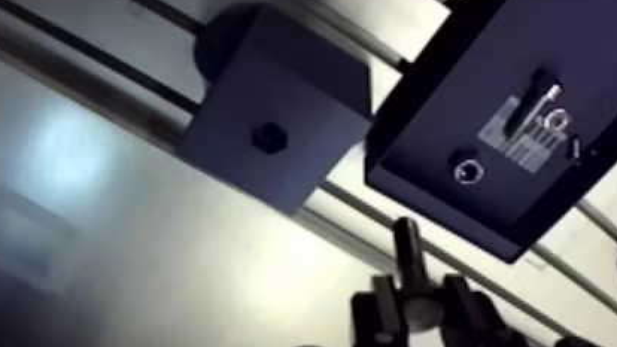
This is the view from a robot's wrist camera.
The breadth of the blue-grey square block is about 73 millimetres.
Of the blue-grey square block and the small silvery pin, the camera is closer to the blue-grey square block.
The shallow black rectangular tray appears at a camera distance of 289 millimetres.
